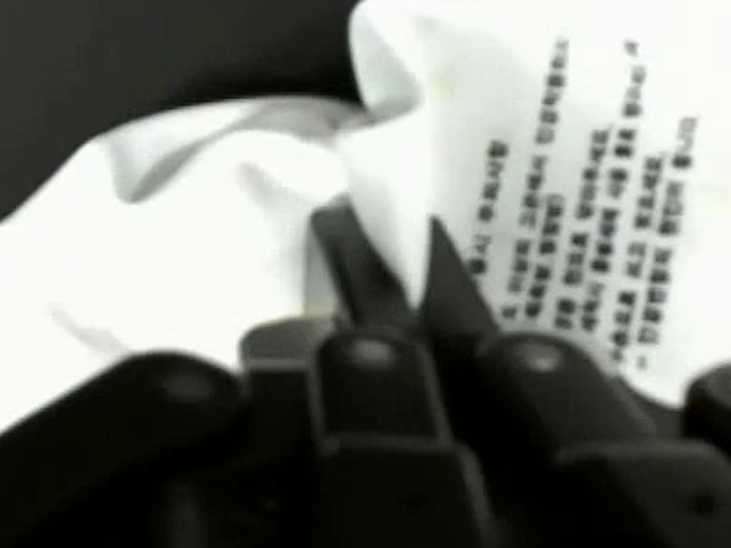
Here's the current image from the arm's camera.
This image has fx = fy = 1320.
**Estimate the distance that separates point column 318, row 216 and the towel located at column 581, row 155. Give it in m.**
0.050

**Is the gap between the camera and the towel located at column 581, row 155 smaller than 0.084 m? Return a boolean.**
False

**What's the depth to point column 318, row 216? Give it in m.**
0.169

**How far away does point column 624, row 171 sit from the point where this was shot? Give it in m.**
0.204

**How far from point column 403, row 2 is point column 209, row 345? Give it in m.**
0.058

